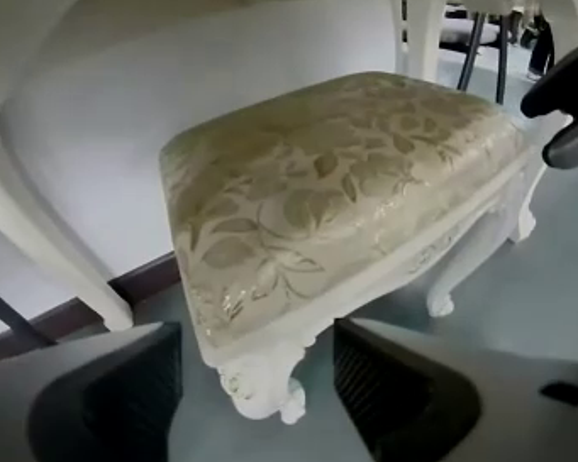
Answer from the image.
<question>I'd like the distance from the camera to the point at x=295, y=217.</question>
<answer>about 14.2 centimeters</answer>
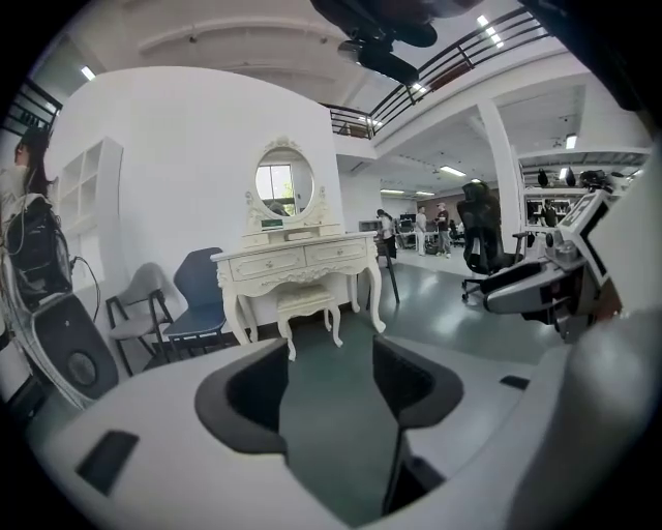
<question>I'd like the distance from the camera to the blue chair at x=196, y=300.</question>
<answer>about 79.5 centimeters</answer>
